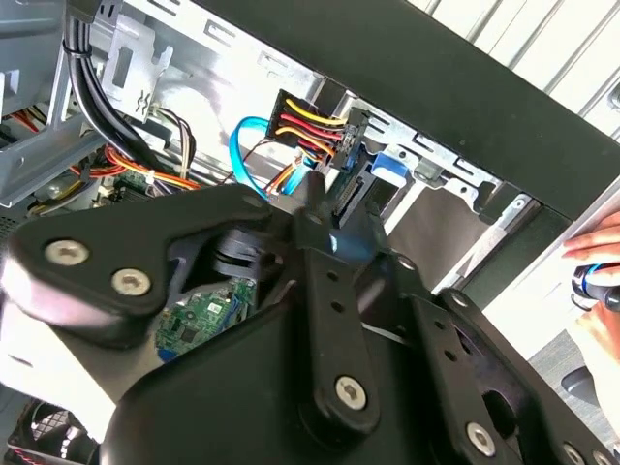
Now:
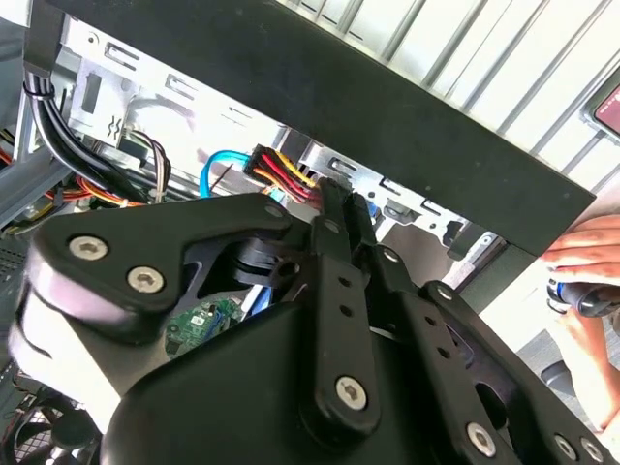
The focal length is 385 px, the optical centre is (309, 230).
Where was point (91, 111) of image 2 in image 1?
[121, 86]
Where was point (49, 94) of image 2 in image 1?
[87, 52]
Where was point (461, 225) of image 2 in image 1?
[494, 187]
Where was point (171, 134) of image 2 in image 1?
[196, 116]
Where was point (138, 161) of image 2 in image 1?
[162, 142]
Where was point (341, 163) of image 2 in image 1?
[375, 116]
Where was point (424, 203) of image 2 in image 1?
[457, 162]
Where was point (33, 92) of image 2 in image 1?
[72, 49]
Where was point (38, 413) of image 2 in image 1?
hidden
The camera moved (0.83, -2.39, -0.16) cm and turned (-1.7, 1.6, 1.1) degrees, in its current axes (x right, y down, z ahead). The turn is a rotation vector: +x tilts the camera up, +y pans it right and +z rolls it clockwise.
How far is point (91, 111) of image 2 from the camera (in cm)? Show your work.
Match in image 1: (121, 86)
Lens distortion: small
Without the rotation = (121, 86) rotated by (1.7, -1.6, -1.1) degrees = (102, 74)
Parallax in y = 74 - 111 = -37 px
Pixels from centre = 74 - 230 = -156 px
Depth = (focal length * move down - pixels from centre * move ahead) / parallax = (385 * (-2.39) - (-156) * (-0.16)) / (-37) = (-920.15 - 24.96) / (-37) = -945.11 / (-37) = 25.5 cm
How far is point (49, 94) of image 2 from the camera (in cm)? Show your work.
Match in image 1: (87, 52)
Lens distortion: small
Without the rotation = (87, 52) rotated by (1.7, -1.6, -1.1) degrees = (65, 39)
Parallax in y = 39 - 94 = -55 px
Pixels from centre = 39 - 230 = -191 px
Depth = (focal length * move down - pixels from centre * move ahead) / parallax = (385 * (-2.39) - (-191) * (-0.16)) / (-55) = (-920.15 - 30.56) / (-55) = -950.71 / (-55) = 17.3 cm
